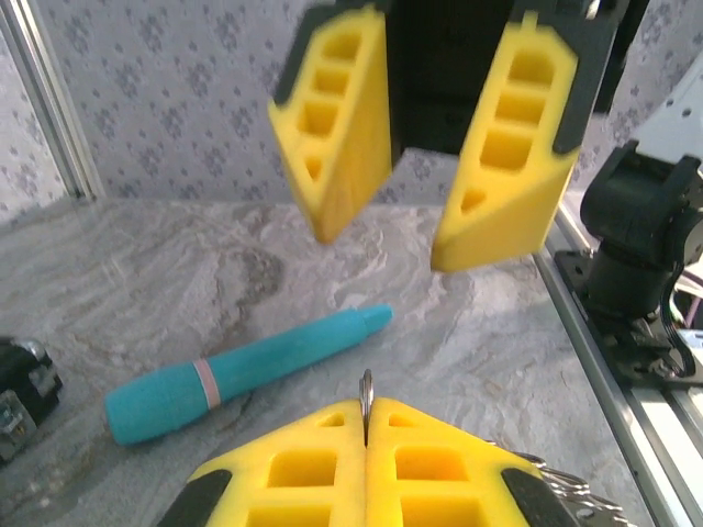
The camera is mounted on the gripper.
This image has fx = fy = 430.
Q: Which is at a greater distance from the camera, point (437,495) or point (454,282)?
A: Point (454,282)
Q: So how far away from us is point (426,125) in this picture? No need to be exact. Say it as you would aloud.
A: One hundred sixty-five millimetres
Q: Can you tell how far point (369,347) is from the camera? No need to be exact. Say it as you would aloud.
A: Three hundred eighty-four millimetres
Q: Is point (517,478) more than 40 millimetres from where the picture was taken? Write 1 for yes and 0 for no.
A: 1
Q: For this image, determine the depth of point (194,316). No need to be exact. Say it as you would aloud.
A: Four hundred twenty-five millimetres
